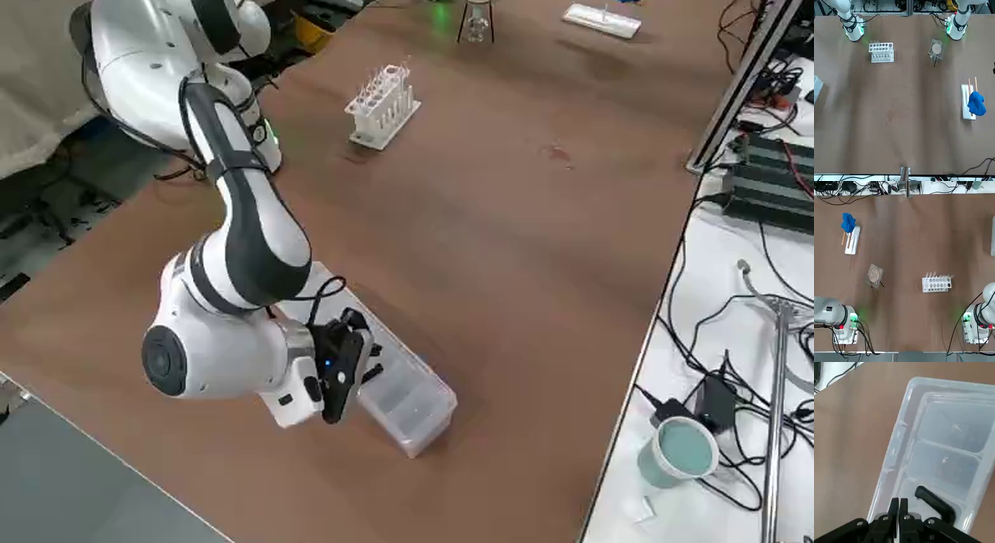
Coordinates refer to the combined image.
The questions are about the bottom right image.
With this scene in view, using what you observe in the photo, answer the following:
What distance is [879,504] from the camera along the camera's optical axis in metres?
0.21

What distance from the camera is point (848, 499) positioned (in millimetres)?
455

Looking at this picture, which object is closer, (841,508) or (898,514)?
(898,514)

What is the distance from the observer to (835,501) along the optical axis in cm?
50.6

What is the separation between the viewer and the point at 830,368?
2.271 feet

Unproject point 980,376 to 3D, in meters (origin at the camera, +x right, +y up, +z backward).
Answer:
(0.130, 0.131, -0.246)

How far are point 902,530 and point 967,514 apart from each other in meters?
0.10

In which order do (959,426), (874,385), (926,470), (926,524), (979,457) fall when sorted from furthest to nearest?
(874,385) > (926,470) > (959,426) > (979,457) > (926,524)

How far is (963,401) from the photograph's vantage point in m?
0.20

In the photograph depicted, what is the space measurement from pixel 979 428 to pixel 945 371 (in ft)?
0.56

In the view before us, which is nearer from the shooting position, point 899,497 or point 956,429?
point 956,429

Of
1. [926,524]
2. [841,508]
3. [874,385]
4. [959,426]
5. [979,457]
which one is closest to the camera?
[926,524]

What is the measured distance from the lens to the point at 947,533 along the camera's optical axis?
8.9cm

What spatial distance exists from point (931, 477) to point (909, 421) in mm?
90

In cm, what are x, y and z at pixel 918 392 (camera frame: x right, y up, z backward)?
(2.0, 8.3, -20.3)

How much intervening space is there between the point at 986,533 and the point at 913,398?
0.22m

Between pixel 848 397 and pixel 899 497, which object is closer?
pixel 899 497

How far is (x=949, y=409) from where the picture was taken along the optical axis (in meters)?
0.21

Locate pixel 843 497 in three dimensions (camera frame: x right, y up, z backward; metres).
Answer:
(-0.197, -0.146, -0.475)

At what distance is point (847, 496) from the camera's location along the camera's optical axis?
0.46 metres

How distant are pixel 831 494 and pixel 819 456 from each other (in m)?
0.20

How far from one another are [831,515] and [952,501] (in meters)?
0.48

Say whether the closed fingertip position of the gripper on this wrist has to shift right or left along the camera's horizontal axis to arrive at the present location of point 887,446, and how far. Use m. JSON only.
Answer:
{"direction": "left", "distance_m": 0.040}

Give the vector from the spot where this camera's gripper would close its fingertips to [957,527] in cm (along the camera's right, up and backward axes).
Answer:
(6.3, -2.8, -0.3)

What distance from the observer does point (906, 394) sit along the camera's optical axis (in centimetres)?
19.8

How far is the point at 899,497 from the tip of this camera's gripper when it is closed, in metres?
0.07

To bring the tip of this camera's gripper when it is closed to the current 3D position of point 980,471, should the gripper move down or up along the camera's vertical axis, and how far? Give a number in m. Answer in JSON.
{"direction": "up", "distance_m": 0.036}
